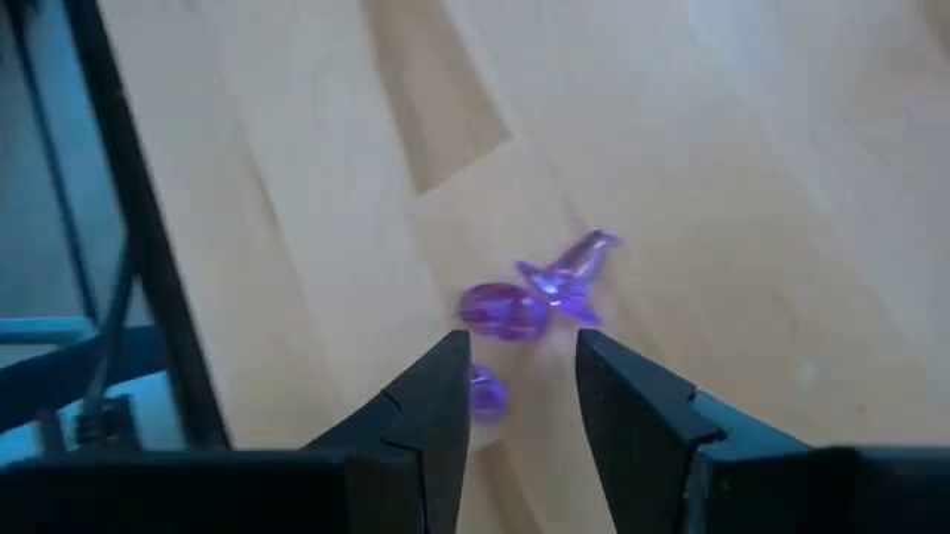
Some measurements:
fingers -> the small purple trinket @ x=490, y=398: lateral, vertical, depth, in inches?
Left: 0.3 inches / down: 0.8 inches / forward: 0.4 inches.
